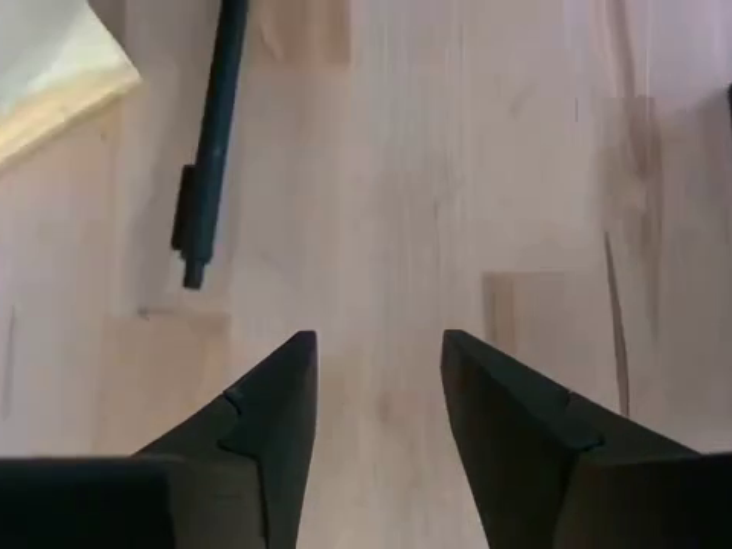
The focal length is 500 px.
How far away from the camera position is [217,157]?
17.2cm

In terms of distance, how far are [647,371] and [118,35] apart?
22.6cm

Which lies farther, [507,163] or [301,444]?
[507,163]

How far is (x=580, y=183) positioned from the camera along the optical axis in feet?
0.58

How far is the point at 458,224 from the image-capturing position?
6.88 inches

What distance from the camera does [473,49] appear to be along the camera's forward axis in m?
0.18

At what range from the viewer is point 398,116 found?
0.18 meters

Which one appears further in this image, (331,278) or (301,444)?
(331,278)

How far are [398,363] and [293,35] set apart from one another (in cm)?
12.7

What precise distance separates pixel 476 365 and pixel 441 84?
128 millimetres

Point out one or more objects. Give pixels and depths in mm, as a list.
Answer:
- pen (208,145): 172 mm

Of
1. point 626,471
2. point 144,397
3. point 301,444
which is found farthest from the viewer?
point 144,397

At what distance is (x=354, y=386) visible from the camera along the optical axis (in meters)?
0.17

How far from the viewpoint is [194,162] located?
0.18 metres

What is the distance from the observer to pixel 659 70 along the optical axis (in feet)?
0.60

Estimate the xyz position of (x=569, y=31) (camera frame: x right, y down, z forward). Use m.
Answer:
(0.075, -0.090, 0.185)

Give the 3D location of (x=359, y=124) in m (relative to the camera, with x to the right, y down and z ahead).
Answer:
(-0.003, -0.054, 0.180)

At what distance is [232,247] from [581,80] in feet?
0.46
